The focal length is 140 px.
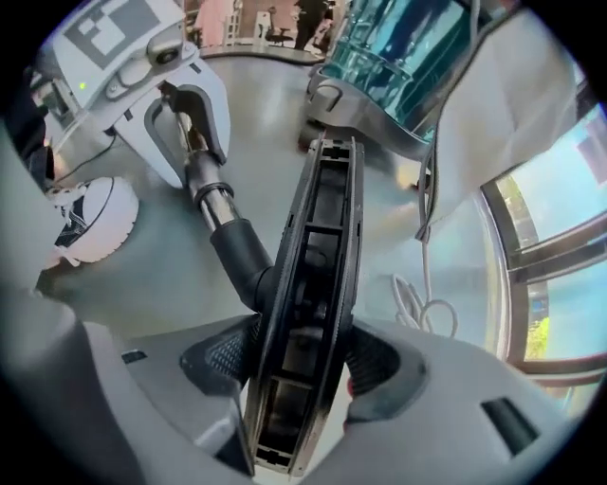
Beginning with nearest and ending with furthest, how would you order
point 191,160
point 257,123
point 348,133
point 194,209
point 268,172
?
point 191,160
point 194,209
point 268,172
point 257,123
point 348,133

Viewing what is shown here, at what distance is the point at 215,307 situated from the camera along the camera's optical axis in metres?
0.123

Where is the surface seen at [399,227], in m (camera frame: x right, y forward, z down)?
(0.161, 0.213, -0.025)

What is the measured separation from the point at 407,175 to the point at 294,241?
0.348 metres

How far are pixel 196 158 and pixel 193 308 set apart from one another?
0.496 feet

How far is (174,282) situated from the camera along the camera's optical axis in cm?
11.9

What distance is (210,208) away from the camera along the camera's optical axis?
10.5 cm

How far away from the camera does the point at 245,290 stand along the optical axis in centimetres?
10.3

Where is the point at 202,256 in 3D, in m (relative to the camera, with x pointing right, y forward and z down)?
(-0.109, 0.135, 0.014)

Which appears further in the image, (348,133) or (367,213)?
(348,133)

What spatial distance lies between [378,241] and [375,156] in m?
0.203

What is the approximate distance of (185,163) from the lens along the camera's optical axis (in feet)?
0.361

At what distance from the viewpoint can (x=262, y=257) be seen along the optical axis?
11.2cm

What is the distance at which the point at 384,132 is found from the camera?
181 millimetres

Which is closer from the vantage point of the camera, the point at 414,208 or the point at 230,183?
the point at 230,183

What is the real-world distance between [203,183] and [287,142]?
0.176 m

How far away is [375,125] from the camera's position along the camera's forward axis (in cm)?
17.6

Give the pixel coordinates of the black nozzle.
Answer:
(319,236)
